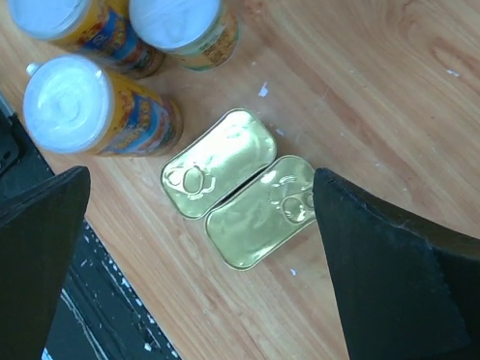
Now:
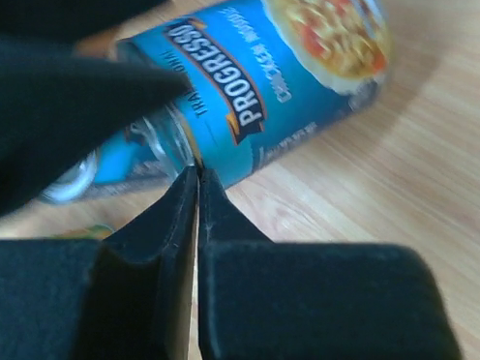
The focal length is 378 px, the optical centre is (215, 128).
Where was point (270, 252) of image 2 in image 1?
on the gripper
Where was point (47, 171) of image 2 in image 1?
moved
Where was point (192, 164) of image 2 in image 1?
moved
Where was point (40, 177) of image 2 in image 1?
moved
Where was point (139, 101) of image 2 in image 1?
moved
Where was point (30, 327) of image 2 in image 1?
on the gripper
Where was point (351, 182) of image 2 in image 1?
out of view
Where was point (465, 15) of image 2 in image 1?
out of view
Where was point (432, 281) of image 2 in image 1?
on the gripper
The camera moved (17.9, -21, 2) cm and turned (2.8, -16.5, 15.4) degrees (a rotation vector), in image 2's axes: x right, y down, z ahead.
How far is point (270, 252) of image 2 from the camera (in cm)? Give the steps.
Match in image 1: it moves with the camera, so can't triangulate
Estimated depth: about 3.4 cm
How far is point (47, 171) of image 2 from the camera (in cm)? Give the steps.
Match in image 1: it moved, so can't triangulate
Estimated depth: about 12.3 cm
